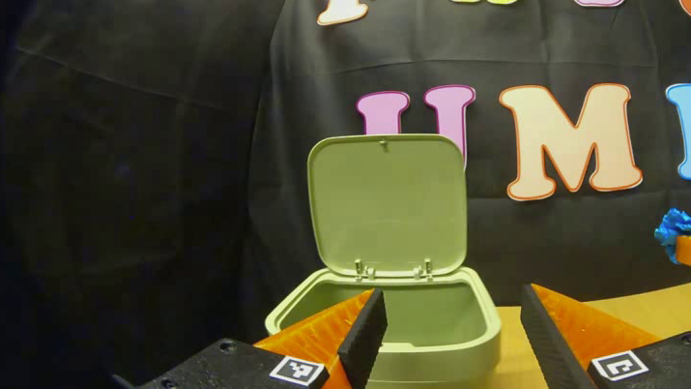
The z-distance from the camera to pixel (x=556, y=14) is 51.5 centimetres.
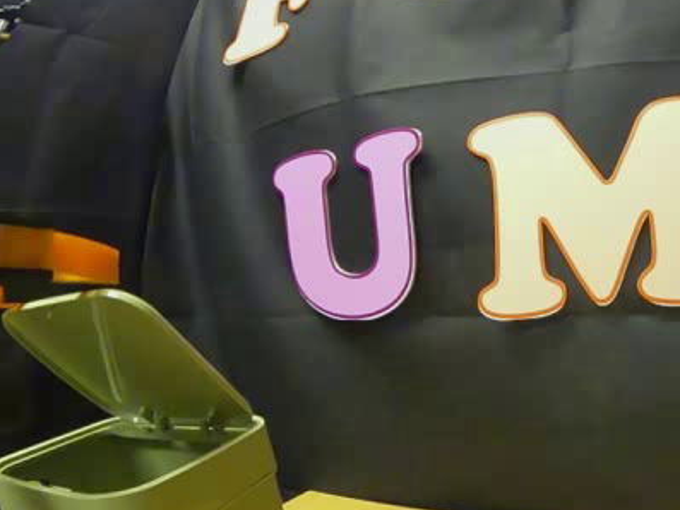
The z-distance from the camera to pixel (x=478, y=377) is 73.8 centimetres.
